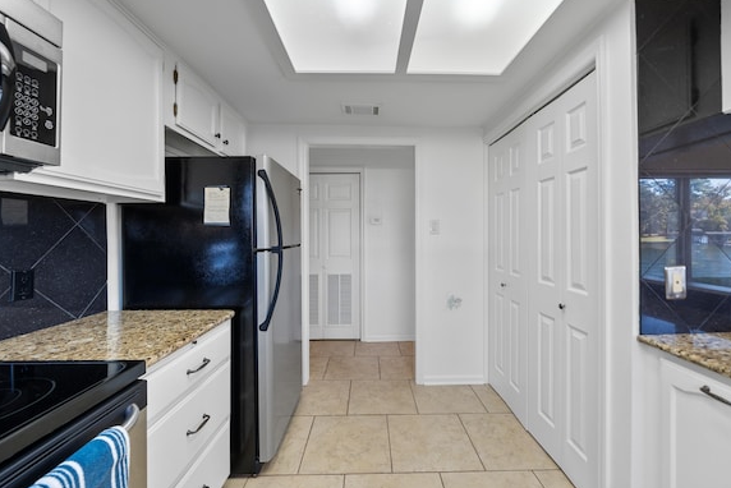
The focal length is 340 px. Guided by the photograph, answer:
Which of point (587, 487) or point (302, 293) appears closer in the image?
point (587, 487)

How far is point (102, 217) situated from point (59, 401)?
3.75ft

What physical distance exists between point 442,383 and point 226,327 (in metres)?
1.94

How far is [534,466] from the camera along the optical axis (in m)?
1.82

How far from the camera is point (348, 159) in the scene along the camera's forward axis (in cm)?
393

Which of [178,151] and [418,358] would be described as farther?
[418,358]

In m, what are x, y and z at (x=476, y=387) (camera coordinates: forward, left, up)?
(2.79, -0.93, -1.19)

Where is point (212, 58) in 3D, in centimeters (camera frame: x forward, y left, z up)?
(178, 79, 97)

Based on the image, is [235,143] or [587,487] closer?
[587,487]

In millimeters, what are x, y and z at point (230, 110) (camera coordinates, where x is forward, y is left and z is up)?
(2418, 948, 951)

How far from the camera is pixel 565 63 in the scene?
64.1 inches

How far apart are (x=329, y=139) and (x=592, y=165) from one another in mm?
1949

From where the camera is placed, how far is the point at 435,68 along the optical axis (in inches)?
75.9

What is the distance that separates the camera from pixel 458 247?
285cm

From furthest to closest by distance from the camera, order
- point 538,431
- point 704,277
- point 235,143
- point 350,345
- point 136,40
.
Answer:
point 350,345 → point 235,143 → point 538,431 → point 136,40 → point 704,277

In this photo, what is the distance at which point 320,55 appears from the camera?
6.13 ft

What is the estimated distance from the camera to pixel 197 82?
1.96 meters

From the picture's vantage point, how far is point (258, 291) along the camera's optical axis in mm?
1749

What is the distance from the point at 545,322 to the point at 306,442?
1.60 m

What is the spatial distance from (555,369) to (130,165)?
230cm

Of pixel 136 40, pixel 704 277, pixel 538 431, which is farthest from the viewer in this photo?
pixel 538 431

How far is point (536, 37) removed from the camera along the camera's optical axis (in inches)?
60.1

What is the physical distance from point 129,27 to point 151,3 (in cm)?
15
